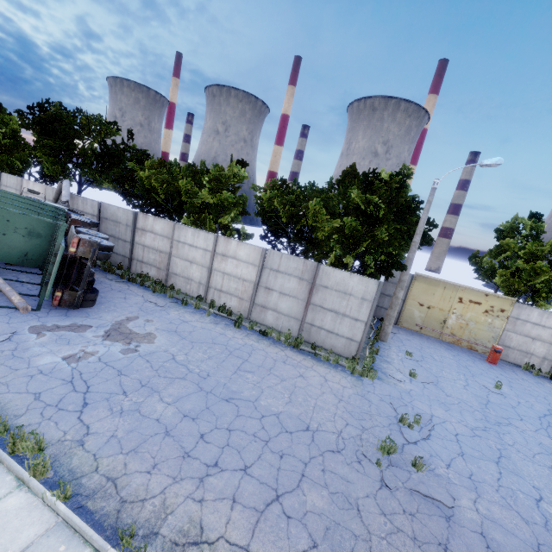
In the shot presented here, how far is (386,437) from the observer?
23.9ft

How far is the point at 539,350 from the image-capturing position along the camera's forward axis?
16.6 meters

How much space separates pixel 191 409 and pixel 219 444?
4.31ft

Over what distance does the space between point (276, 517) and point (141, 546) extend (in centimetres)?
228

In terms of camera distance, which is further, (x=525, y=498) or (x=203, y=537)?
(x=525, y=498)

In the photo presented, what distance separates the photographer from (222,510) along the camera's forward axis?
16.4 ft

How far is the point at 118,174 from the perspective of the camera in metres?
21.0

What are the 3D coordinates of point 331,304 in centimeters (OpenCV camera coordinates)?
(249, 129, 1236)

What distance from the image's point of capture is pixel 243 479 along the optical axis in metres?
5.66

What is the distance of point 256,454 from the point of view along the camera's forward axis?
6.31 meters

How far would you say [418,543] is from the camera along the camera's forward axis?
17.2 ft

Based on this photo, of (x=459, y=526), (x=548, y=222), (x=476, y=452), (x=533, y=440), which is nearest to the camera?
(x=459, y=526)

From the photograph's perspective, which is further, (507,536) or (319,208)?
(319,208)

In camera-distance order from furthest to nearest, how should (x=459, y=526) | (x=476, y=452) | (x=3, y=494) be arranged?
(x=476, y=452) > (x=459, y=526) > (x=3, y=494)

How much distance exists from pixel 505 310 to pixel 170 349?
63.4 ft

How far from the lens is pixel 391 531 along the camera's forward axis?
5340 millimetres

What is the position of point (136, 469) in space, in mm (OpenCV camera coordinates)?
(-2699, 3752, 5348)

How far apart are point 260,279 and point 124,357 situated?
22.5ft

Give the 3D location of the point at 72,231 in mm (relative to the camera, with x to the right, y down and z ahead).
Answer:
(-8037, -1750, 10875)

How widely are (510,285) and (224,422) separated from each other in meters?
27.1

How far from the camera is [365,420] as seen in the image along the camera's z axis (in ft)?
27.7

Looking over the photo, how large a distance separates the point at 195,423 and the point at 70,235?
927 centimetres

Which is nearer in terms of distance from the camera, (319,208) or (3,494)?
(3,494)
